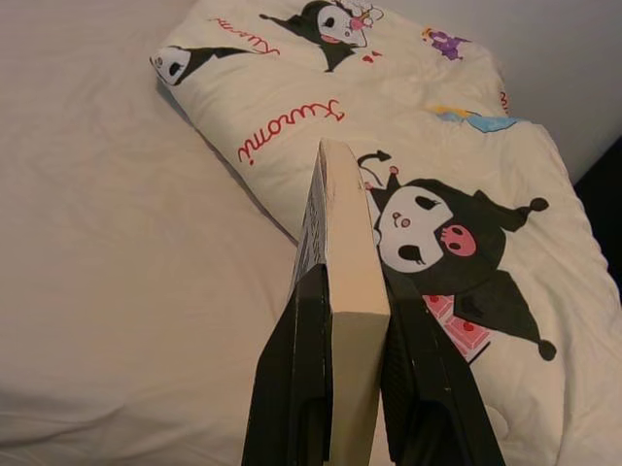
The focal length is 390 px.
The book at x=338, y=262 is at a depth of 92 mm.
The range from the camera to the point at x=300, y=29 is 741 mm.
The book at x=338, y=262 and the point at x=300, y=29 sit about 756 mm from each other.
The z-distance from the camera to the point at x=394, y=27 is 789 mm.
